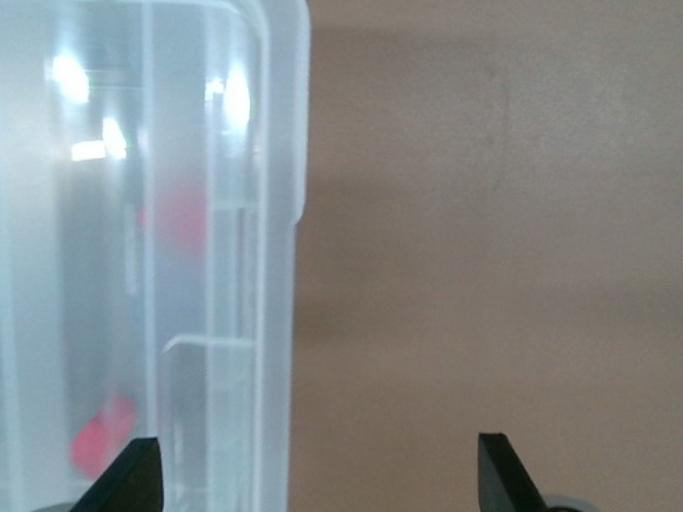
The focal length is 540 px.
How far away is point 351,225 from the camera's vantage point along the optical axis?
38.3 cm

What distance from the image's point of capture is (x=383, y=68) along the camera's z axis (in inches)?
14.26

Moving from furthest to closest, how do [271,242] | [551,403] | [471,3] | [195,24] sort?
[551,403], [471,3], [195,24], [271,242]

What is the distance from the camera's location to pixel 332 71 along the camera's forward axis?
0.365 metres

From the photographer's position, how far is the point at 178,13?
29.7 centimetres

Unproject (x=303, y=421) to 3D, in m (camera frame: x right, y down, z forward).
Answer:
(-0.029, 0.126, 0.413)

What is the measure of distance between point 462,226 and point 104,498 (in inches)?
11.95

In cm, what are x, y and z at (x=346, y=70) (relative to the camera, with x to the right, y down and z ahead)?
(0.3, -12.7, 36.4)

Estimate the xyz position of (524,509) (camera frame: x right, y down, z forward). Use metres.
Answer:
(0.039, 0.054, 0.112)

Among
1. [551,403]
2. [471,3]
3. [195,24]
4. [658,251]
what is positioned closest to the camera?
[195,24]

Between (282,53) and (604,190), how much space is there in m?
0.268

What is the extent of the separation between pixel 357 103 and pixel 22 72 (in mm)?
206

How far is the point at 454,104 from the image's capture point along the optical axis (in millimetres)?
364

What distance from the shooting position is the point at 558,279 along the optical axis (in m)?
0.381

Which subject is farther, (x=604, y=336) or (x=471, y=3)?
(x=604, y=336)

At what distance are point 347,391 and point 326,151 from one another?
0.179m

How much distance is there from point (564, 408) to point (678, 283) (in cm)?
12.3

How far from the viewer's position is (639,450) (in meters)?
0.402

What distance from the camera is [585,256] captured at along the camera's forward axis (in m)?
0.377

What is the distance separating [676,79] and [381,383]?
0.296 metres

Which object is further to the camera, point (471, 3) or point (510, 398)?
point (510, 398)

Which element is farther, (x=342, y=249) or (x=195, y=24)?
(x=342, y=249)

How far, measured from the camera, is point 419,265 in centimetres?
38.6
